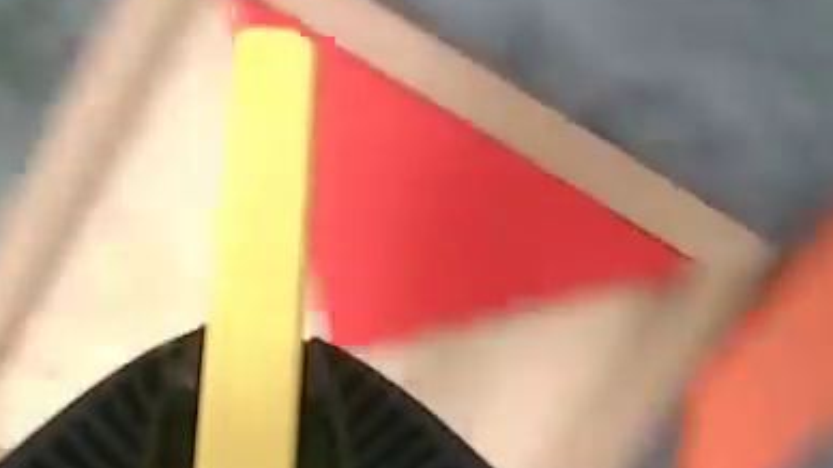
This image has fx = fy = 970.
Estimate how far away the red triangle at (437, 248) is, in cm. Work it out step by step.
True size ≈ 4.2 cm
Edge pixels: (382, 342), (501, 143)
Size in the image = √((501 − 382)² + (342 − 143)²) = 232 px
Distance from the camera = focal length × true size / size in the image = 970 × 4.2 / 232 = 17.6 cm
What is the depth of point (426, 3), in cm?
17.8
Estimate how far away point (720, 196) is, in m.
0.184
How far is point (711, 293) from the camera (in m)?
0.178
